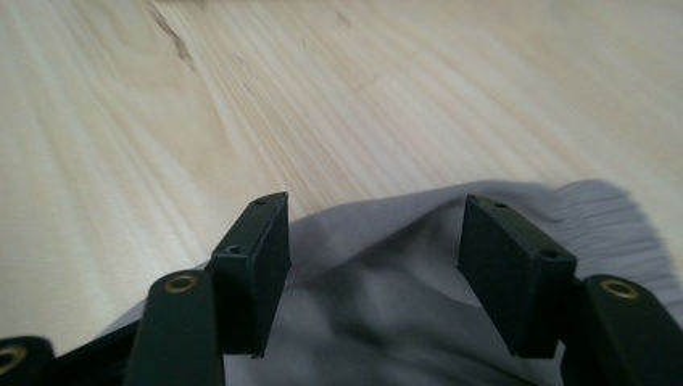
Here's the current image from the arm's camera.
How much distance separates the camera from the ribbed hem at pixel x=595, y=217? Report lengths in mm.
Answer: 124 millimetres
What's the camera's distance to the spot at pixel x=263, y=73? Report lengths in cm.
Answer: 17.5 centimetres
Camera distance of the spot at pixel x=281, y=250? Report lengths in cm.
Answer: 9.3 centimetres
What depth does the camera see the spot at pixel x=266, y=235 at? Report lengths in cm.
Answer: 7.9 centimetres
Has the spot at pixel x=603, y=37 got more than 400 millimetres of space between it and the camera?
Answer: no
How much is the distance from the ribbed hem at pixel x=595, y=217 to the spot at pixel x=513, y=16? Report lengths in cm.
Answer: 12.0 centimetres
